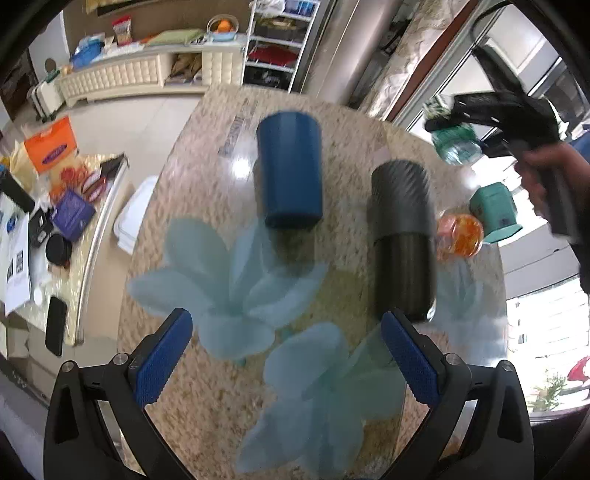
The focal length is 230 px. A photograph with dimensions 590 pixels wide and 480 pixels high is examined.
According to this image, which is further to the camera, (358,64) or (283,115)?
(358,64)

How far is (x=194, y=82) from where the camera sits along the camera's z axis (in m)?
1.16

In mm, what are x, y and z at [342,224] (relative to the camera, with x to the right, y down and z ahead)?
(61, -25, 259)

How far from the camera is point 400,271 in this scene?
0.19 m

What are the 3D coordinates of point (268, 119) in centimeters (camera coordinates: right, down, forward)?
(-2.3, -13.3, 21.2)

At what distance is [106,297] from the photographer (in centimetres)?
52.6

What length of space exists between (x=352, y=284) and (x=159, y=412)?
0.24 meters

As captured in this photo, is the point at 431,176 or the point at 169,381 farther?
the point at 431,176

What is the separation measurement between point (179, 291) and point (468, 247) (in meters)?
0.36

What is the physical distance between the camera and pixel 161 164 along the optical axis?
102.2 cm

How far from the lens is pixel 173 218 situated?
0.22 meters

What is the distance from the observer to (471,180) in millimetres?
392

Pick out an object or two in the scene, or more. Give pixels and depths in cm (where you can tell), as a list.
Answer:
- cluttered side table (91, 251)
- orange cup (459, 234): 24.1 cm
- blue cup (289, 177): 19.5 cm
- teal cup (496, 212)
- black cup (401, 236): 19.8 cm

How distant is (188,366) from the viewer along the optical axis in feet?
0.56

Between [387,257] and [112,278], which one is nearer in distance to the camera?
[387,257]

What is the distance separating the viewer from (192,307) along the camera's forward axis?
0.19m

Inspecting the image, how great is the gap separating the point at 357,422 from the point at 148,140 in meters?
1.51

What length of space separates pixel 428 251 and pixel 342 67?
50.22 inches
